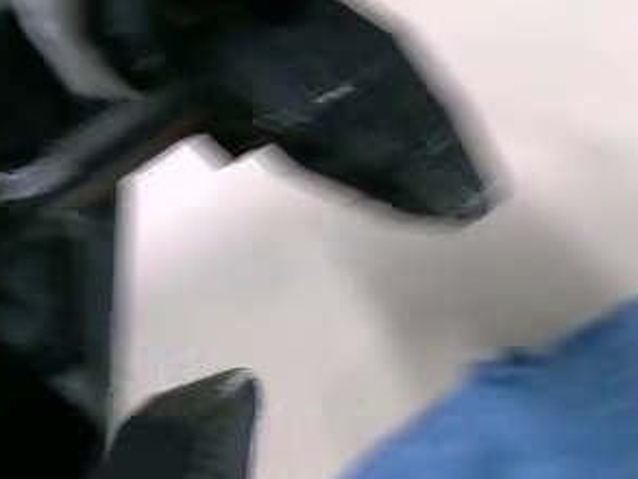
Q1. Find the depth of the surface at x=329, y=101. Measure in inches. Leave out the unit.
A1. 6.0

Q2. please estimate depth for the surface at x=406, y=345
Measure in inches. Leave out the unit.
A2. 10.0

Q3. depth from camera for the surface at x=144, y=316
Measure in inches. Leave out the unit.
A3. 13.7

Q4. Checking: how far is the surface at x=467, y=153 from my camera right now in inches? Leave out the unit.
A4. 5.5

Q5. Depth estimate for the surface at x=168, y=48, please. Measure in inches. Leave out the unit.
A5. 7.0

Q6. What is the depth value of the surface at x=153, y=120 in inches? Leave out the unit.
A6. 7.3

